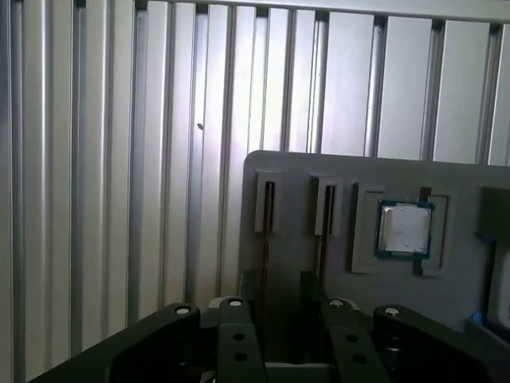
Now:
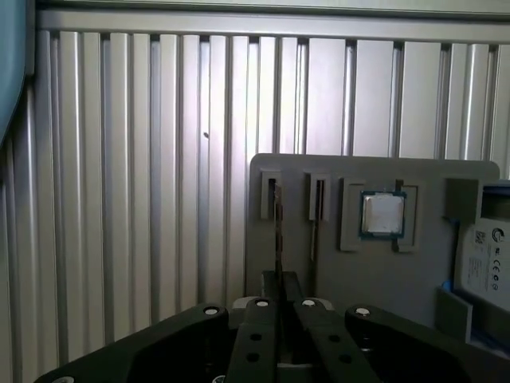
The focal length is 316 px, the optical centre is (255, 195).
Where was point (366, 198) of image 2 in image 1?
[385, 209]
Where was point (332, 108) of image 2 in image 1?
[353, 100]
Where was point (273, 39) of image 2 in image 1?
[286, 12]
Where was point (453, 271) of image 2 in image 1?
[485, 300]
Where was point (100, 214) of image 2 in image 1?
[71, 213]
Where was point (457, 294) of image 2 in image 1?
[490, 328]
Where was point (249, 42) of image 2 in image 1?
[257, 15]
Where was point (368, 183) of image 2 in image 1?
[388, 191]
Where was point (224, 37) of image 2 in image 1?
[226, 7]
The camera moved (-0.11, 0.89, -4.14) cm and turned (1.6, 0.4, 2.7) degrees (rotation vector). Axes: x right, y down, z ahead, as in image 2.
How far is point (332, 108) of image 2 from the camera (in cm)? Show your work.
Same point in image 1: (353, 100)
Lens distortion: small
Corrected for the turn = (353, 100) rotated by (-1.6, -0.4, -2.7) degrees = (345, 105)
Parallax in x = 345 - 332 = 13 px
Pixels from centre = 345 - 255 = 90 px
Depth = (focal length × move right - pixels from centre × move ahead) / parallax = (316 × (-0.11) - 90 × (-4.14)) / 13 = (-34.76 - (-372.6)) / 13 = 337.84 / 13 = 26.0 cm
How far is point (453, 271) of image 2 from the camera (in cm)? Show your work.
Same point in image 1: (485, 300)
Lens distortion: small
Corrected for the turn = (485, 300) rotated by (-1.6, -0.4, -2.7) degrees = (489, 298)
Parallax in x = 489 - 453 = 36 px
Pixels from centre = 489 - 255 = 234 px
Depth = (focal length × move right - pixels from centre × move ahead) / parallax = (316 × (-0.11) - 234 × (-4.14)) / 36 = (-34.76 - (-968.76)) / 36 = 934 / 36 = 25.9 cm
